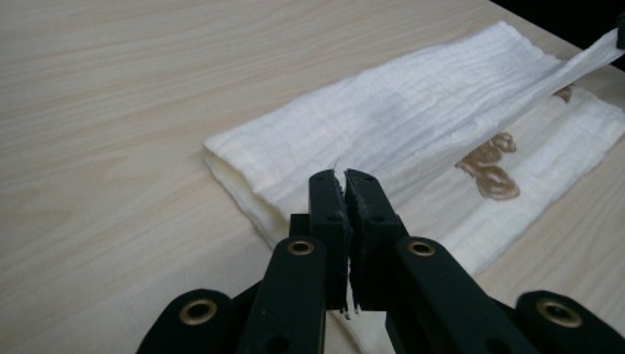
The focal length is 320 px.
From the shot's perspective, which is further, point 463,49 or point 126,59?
point 463,49

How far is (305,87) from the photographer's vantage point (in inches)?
9.13

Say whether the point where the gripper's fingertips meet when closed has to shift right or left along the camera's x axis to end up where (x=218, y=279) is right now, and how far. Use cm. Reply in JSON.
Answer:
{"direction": "left", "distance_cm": 5.1}

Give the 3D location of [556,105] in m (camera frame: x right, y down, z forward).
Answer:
(0.198, -0.058, 0.258)

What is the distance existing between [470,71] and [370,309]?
25.1 centimetres

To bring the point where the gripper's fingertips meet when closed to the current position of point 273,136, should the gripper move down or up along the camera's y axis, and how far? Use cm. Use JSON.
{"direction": "up", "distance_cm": 3.2}

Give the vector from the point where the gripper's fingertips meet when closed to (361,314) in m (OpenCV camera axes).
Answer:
(0.010, 0.047, 0.013)

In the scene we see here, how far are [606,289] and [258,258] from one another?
0.584 ft

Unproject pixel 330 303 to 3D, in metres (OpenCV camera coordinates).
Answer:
(0.005, 0.032, 0.081)

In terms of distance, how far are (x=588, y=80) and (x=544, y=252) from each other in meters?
0.213

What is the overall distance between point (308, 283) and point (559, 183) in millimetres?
216

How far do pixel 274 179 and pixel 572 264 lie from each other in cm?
16.7

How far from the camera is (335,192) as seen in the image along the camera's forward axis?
0.312ft

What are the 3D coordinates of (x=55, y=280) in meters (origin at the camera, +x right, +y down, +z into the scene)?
(-0.108, 0.043, 0.133)

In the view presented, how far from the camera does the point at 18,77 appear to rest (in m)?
0.201

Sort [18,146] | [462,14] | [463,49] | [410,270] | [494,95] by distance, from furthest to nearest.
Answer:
1. [462,14]
2. [463,49]
3. [494,95]
4. [18,146]
5. [410,270]

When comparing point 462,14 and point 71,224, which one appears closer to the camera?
point 71,224

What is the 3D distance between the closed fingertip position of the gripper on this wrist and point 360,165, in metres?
0.082

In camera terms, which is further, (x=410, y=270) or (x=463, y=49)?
(x=463, y=49)

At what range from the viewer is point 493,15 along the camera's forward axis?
13.91 inches

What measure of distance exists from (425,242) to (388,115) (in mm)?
161

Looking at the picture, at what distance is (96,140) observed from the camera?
7.04 inches

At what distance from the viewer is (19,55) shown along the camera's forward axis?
0.701 feet

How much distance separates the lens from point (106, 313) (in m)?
0.128

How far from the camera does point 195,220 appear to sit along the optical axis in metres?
0.158

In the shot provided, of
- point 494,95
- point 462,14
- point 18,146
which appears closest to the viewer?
point 18,146

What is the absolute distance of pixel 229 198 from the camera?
0.552 feet
